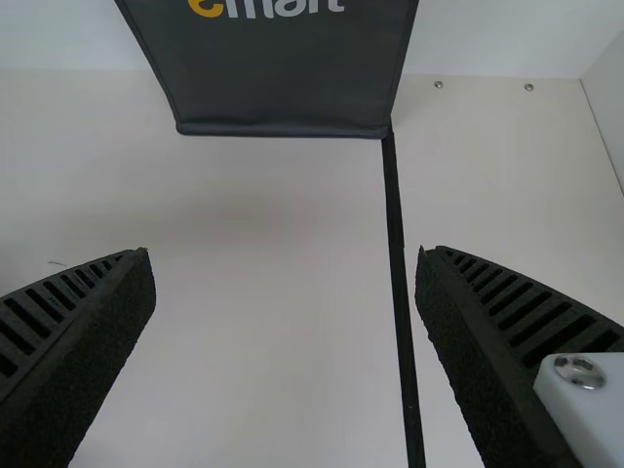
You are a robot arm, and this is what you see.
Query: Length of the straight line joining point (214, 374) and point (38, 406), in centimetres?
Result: 36.8 cm
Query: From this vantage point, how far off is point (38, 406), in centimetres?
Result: 6.5 cm
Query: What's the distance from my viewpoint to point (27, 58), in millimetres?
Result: 574 mm
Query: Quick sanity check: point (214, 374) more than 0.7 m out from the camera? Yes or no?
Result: no
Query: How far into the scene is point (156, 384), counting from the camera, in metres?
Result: 0.403 m
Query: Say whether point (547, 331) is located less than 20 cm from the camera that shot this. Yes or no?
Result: yes
